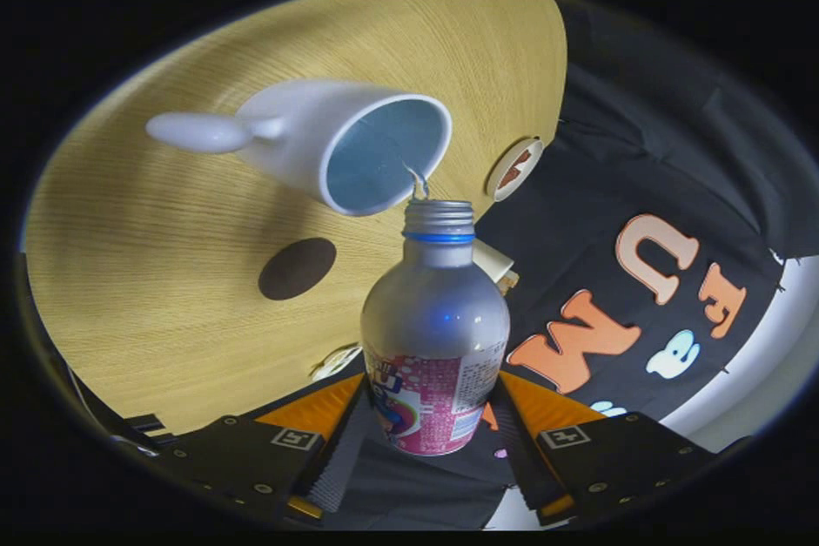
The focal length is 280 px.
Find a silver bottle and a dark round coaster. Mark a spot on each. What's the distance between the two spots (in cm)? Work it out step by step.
Silver bottle: pixel (434, 333), depth ~ 10.0 cm
Dark round coaster: pixel (298, 268), depth ~ 28.5 cm
Offset across the image ~ 14.4 cm
Depth offset = 28.5 - 10.0 = 18.5 cm
Distance = sqrt(offset across the image**2 + depth offset**2) = sqrt(14.4**2 + 18.5**2) = 23.4 cm
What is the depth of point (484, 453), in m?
0.698
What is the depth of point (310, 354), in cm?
43.9
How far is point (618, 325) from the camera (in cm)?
69.3
